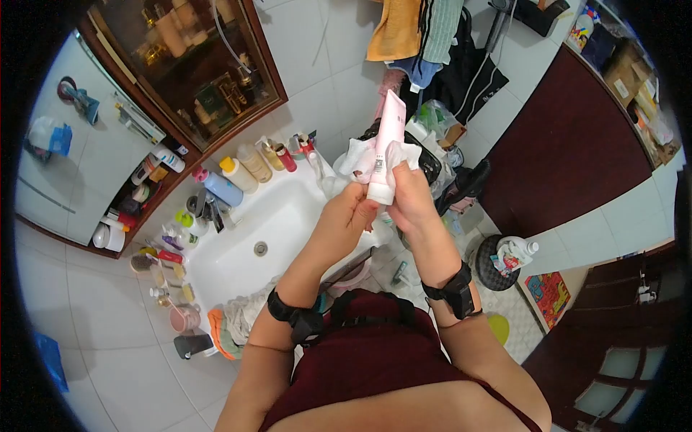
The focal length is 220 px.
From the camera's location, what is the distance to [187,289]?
2.103ft

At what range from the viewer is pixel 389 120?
0.815 feet

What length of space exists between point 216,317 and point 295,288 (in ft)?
1.937

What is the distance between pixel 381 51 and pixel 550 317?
74.96 inches

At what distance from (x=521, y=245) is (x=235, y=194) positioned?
1258 mm

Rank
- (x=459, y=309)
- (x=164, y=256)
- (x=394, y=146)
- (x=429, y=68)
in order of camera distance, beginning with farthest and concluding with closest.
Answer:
1. (x=164, y=256)
2. (x=429, y=68)
3. (x=459, y=309)
4. (x=394, y=146)

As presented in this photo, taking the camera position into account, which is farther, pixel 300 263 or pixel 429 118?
pixel 429 118

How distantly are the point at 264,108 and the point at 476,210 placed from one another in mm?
1210

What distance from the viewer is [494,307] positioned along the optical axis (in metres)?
1.219

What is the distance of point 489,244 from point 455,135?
62.3 cm

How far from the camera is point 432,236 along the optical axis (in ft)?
0.936

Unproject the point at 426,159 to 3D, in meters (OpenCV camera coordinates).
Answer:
(0.236, -0.201, 0.674)

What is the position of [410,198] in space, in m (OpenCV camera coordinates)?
(0.068, -0.028, 0.263)

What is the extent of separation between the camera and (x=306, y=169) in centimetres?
78.4

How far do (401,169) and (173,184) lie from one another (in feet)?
1.917

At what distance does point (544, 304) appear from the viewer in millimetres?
1091

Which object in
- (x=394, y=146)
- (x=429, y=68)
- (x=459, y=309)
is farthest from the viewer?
(x=429, y=68)

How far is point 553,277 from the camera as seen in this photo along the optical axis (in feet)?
3.711

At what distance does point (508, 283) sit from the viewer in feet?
3.332

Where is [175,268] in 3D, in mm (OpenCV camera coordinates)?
(-710, 189, 659)

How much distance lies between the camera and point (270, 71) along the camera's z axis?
0.389 m
